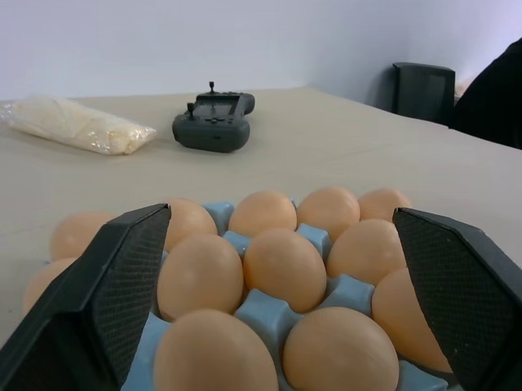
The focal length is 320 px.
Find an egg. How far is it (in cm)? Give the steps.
Location: (209, 350)
Endpoints: (157, 350), (267, 350)
Apparent span = 267 - 157 = 110 px
Actual span ≈ 3.9 cm
Distance = focal length * actual span / apparent span = 320 * 3.9 / 110 = 11.3 cm
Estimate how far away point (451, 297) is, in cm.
7.3
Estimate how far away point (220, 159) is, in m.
0.397
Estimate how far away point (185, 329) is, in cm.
11.3
